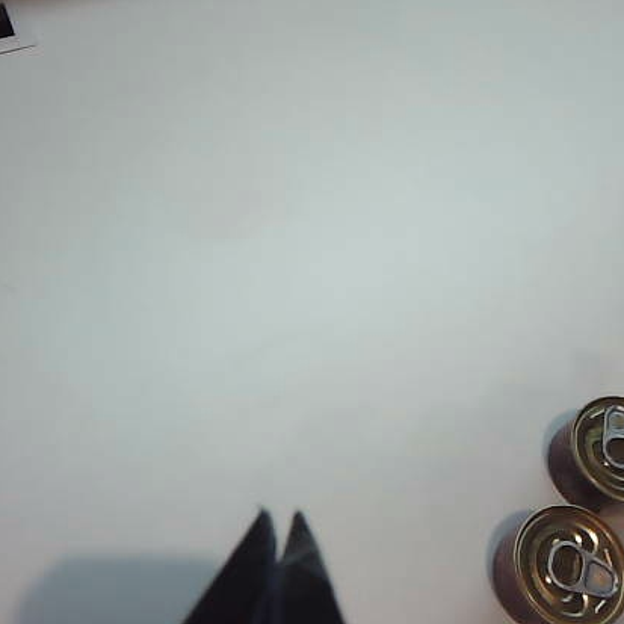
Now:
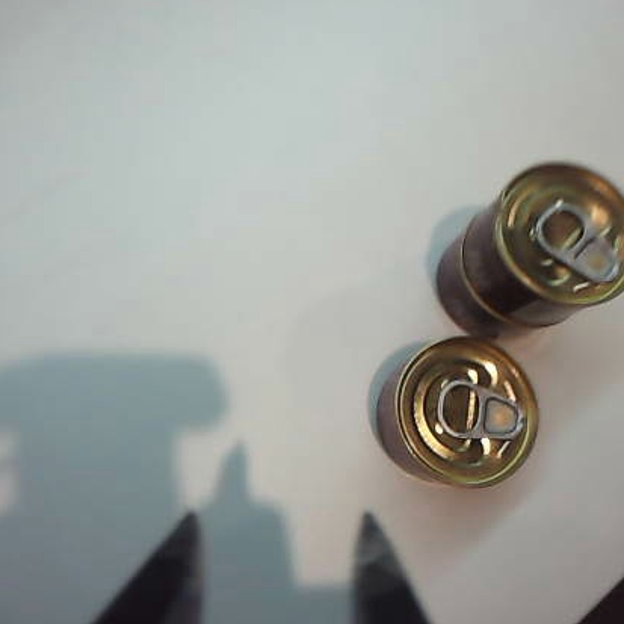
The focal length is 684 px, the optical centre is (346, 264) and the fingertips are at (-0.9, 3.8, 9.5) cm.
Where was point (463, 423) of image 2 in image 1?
[568, 578]
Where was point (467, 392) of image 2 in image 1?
[573, 552]
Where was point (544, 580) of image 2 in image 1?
out of view
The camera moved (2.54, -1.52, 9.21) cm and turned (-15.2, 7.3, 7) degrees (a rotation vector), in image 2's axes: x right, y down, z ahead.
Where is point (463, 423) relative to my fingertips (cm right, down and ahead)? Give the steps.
Same point in image 1: (568, 578)
Lens distortion: small
With the camera's turn undone = (568, 578) rotated by (15.2, -7.3, -7) degrees = (484, 351)
Parallax in y = 351 - 423 = -72 px
Pixels from centre = 351 - 264 = 87 px
Depth = (focal length * move down - pixels from centre * move ahead) / parallax = (684 * (-1.52) - 87 * 9.21) / (-72) = (-1039.68 - 801.27) / (-72) = -1840.95 / (-72) = 25.6 cm
Right of the camera = (x - centre x) * depth / focal length = (463 - 346) * 25.6 / 684 = 4.4 cm
Down from the camera = (y - centre y) * depth / focal length = (423 - 264) * 25.6 / 684 = 6.0 cm
Offset = (right, down, depth) - fingertips = (4.4, 6.0, 25.6) - (-0.9, 3.8, 9.5) = (5.3, 2.2, 16.1) cm
Is that point where the fingertips would close? no
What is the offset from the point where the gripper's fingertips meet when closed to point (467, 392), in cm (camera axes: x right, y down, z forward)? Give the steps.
Same point in image 1: (573, 552)
Lens distortion: small
With the camera's turn undone = (573, 552) rotated by (15.2, -7.3, -7) degrees = (488, 329)
Parallax in y = 329 - 392 = -63 px
Pixels from centre = 329 - 264 = 65 px
Depth = (focal length * move down - pixels from centre * move ahead) / parallax = (684 * (-1.52) - 65 * 9.21) / (-63) = (-1039.68 - 598.65) / (-63) = -1638.33 / (-63) = 26.0 cm
Right of the camera = (x - centre x) * depth / focal length = (467 - 346) * 26.0 / 684 = 4.6 cm
Down from the camera = (y - centre y) * depth / focal length = (392 - 264) * 26.0 / 684 = 4.9 cm
Offset = (right, down, depth) - fingertips = (4.6, 4.9, 26.0) - (-0.9, 3.8, 9.5) = (5.5, 1.1, 16.5) cm
Is that point where the fingertips would close? no
